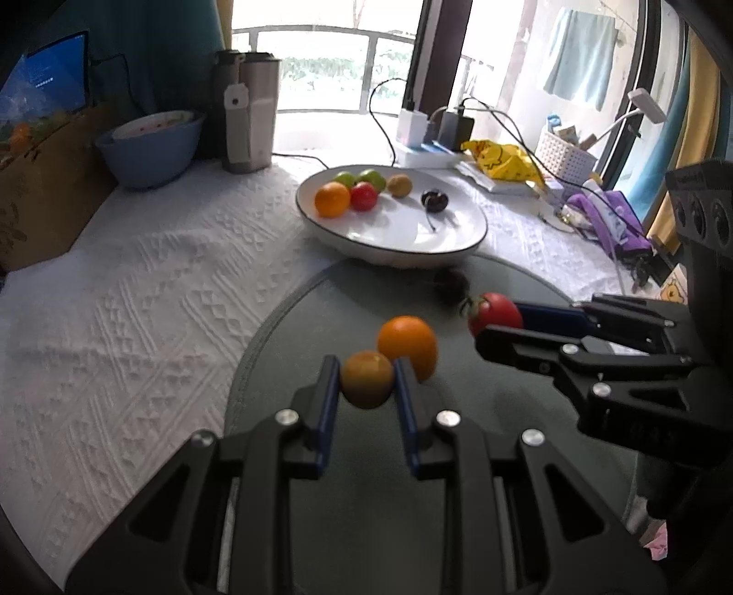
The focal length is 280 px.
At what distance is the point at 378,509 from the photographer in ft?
0.343

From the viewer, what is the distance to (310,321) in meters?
0.176

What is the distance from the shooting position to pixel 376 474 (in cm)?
11.7

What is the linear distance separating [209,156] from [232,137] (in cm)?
11.4

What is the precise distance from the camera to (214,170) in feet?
1.034

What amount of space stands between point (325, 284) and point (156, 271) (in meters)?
0.143

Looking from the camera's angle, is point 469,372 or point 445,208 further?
point 445,208

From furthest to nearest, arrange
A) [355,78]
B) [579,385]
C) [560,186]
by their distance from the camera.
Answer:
[355,78] → [560,186] → [579,385]

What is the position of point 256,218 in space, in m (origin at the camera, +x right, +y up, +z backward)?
(-0.104, 0.074, -0.248)

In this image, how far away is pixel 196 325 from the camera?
15.9 centimetres

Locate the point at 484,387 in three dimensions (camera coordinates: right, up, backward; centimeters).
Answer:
(7.4, -5.7, -15.7)

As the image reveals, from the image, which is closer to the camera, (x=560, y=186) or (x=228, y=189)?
(x=228, y=189)

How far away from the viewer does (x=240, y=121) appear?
9.90 inches

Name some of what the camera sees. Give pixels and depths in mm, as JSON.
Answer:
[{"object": "small brownish-orange fruit", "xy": [367, 378], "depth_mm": 107}]

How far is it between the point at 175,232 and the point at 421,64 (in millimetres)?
489

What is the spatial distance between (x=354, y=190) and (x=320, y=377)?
0.197m

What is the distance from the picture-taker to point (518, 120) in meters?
1.599

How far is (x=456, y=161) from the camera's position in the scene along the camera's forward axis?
15.92 inches
